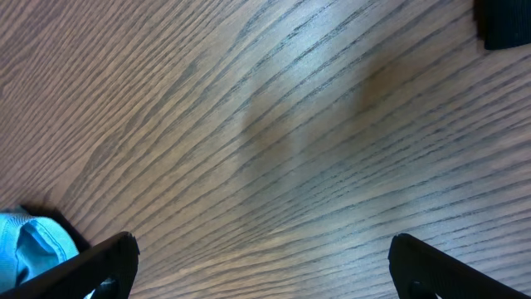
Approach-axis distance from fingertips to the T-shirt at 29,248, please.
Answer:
~10.8cm
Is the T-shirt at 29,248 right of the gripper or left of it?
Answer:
left
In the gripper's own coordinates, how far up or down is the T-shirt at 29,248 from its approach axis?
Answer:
11.1cm down
